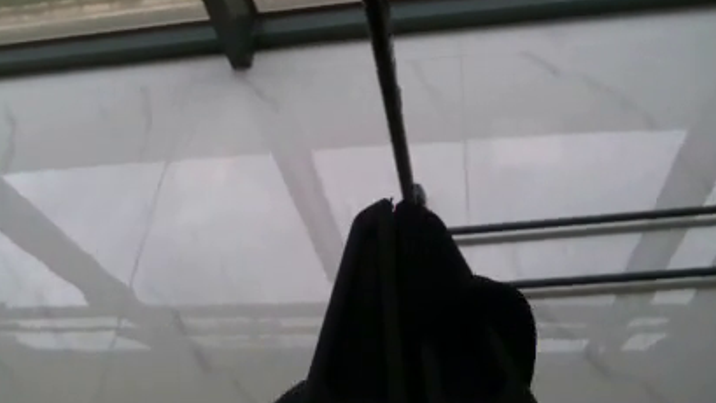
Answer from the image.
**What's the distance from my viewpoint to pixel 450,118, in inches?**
Somewhere near 57.0 in.

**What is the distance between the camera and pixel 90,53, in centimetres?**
I'd estimate 171.6 cm.

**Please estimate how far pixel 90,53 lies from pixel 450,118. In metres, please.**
It comes to 1.092 m.

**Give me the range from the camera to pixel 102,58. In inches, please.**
Looks like 67.8 in.

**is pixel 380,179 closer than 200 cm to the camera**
Yep

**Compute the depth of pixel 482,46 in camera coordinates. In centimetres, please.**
156.3 cm, roughly.

